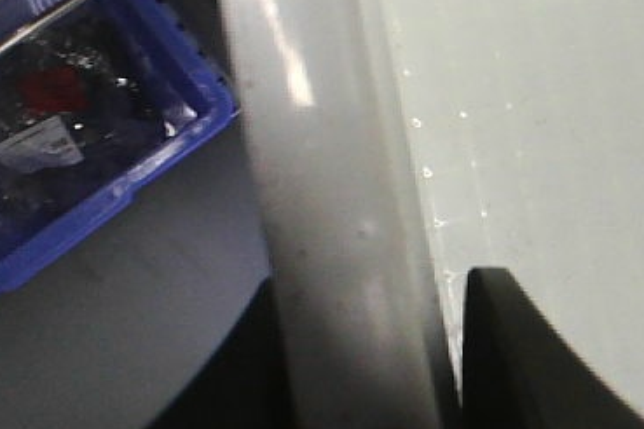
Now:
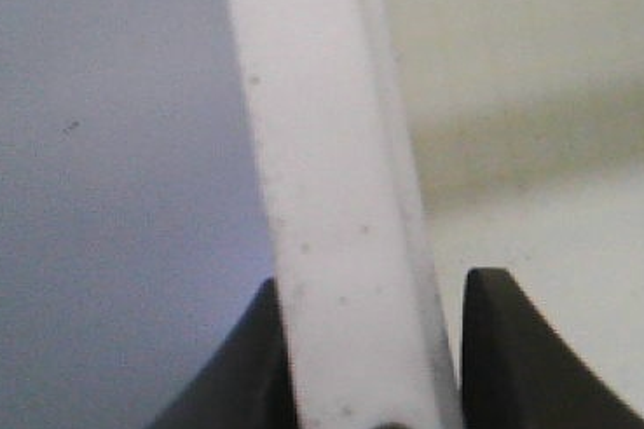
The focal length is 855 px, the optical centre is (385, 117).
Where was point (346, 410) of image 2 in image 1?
moved
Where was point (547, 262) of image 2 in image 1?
[560, 273]
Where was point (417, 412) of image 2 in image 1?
moved
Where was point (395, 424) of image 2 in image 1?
moved
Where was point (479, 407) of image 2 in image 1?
on the gripper
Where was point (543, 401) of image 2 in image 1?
on the gripper
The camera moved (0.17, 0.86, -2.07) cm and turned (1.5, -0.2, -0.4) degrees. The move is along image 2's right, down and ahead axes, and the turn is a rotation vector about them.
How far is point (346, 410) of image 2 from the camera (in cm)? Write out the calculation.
Same point in image 1: it moved, so can't triangulate
Depth by eye ≈ 8.3 cm
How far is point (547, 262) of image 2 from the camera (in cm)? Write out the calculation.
Same point in image 1: (560, 273)
Lens distortion: small
Corrected for the turn = (560, 273) rotated by (-1.5, 0.2, 0.4) degrees = (563, 298)
Disparity in y = 298 - 262 = 36 px
Pixels from centre = 298 - 117 = 181 px
Depth = (focal length × move down - pixels from centre × move ahead) / disparity = (855 × 0.86 - 181 × (-2.07)) / 36 = (735.3 - (-374.67)) / 36 = 1109.97 / 36 = 30.8 cm
